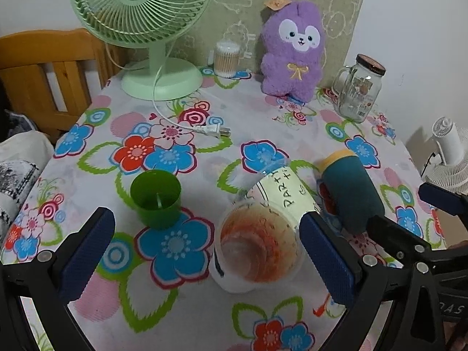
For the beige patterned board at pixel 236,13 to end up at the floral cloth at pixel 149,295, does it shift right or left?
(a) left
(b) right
a
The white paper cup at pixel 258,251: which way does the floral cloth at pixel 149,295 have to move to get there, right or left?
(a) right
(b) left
a
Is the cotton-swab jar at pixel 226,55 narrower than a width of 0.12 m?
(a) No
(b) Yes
b
